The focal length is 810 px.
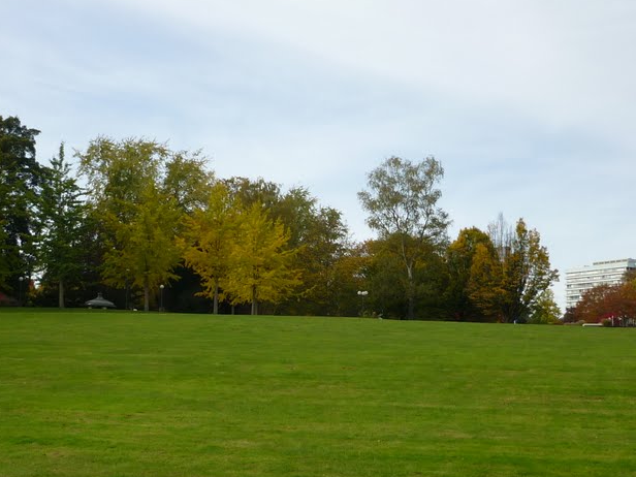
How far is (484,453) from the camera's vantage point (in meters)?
12.8

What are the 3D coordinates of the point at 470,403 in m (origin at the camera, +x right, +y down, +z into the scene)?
(3.24, 3.51, 17.30)

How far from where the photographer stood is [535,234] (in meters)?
70.1

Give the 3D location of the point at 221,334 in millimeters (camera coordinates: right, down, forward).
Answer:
(-3676, 3643, 31030)

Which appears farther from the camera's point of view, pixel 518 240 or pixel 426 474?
pixel 518 240

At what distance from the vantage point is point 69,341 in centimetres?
2803

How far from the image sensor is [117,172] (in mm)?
56321

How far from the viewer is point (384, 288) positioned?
219 ft

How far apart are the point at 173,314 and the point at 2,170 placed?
16661 mm

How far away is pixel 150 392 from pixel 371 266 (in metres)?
52.4

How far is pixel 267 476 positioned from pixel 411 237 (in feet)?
196

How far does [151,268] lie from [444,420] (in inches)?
1473

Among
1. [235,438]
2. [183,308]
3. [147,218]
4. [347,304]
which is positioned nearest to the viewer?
[235,438]

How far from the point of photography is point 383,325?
121 ft

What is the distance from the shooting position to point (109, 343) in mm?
27379

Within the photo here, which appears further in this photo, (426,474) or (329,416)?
(329,416)

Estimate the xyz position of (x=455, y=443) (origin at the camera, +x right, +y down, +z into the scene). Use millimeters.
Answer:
(2304, 3427, 13586)

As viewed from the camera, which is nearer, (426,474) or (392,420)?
(426,474)

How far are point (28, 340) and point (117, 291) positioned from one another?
1391 inches

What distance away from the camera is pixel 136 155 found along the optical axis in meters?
58.4

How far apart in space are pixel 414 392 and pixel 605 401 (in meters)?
4.13

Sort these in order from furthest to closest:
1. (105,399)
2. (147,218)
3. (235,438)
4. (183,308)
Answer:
(183,308) > (147,218) > (105,399) > (235,438)

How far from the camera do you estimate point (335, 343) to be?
1100 inches
